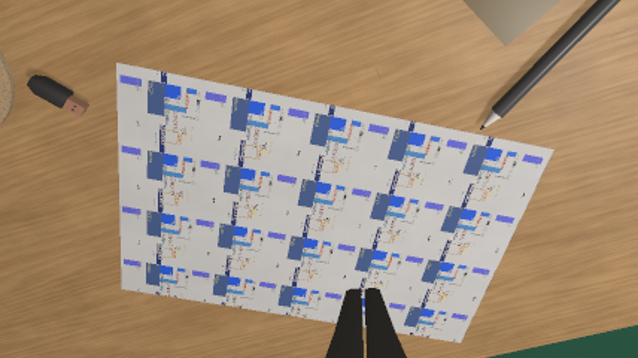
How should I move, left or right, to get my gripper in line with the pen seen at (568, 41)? Right.
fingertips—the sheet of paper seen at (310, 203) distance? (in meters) About 0.239 m.
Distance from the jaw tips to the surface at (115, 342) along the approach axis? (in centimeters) About 20.5 cm.
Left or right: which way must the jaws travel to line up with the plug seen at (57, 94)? Left.
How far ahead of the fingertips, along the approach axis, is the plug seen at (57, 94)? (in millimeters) About 193 mm.
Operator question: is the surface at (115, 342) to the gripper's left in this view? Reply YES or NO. YES.
